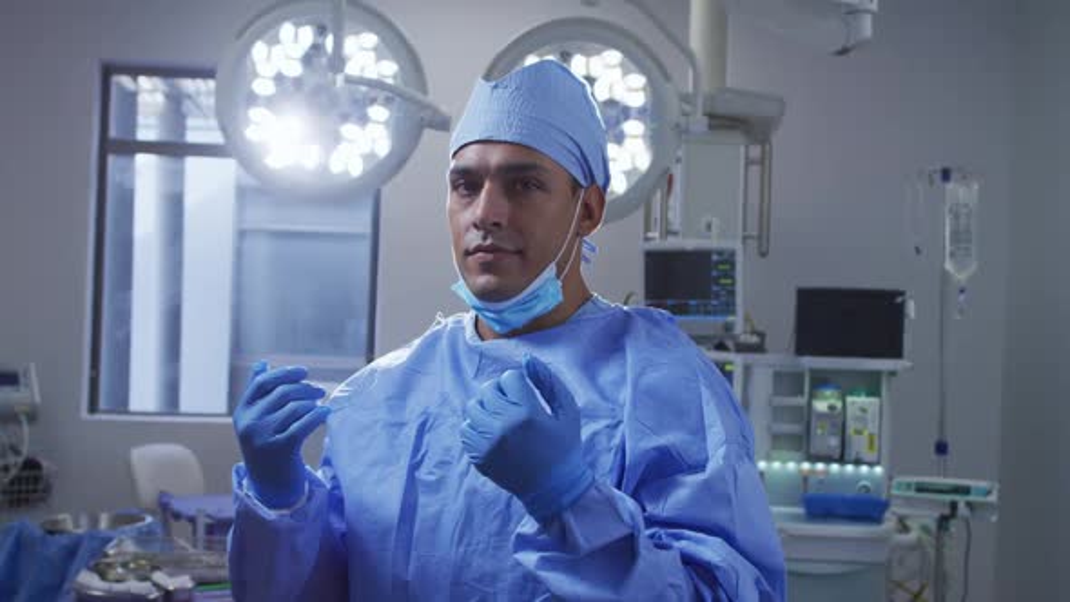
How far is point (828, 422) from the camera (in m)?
3.043
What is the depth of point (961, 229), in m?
3.424
